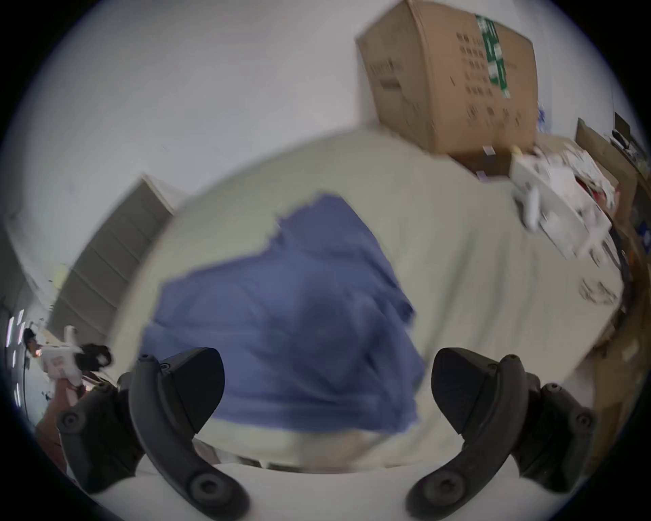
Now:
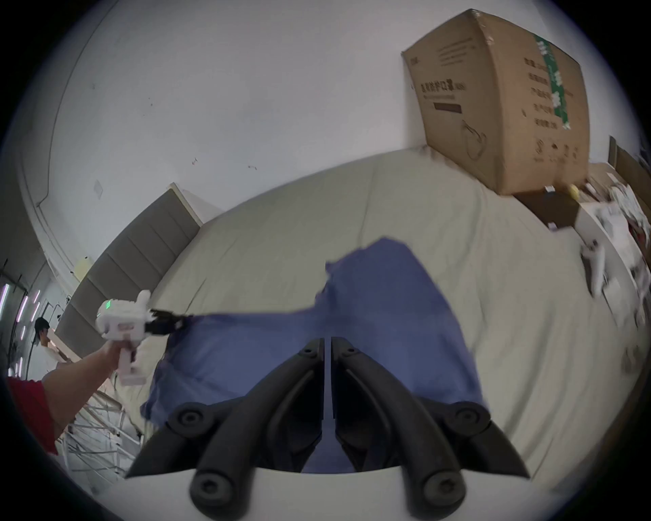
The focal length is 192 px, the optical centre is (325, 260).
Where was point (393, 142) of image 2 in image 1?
[347, 121]
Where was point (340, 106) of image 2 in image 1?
[297, 91]
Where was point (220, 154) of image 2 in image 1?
[187, 142]
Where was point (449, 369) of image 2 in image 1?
[370, 274]
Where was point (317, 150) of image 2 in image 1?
[277, 131]
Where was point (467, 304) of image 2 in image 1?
[387, 231]
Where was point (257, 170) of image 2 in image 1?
[222, 153]
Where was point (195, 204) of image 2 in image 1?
[165, 191]
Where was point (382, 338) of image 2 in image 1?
[317, 258]
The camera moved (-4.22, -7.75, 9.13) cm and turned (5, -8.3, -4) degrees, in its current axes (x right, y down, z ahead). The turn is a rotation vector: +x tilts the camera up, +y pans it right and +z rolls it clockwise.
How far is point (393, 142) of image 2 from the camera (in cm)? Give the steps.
Same point in image 1: (347, 121)
Lens distortion: too large to triangulate
Depth: about 79.8 cm
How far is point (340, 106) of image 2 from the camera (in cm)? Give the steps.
Same point in image 1: (297, 91)
Lens distortion: too large to triangulate
Depth: about 70.3 cm
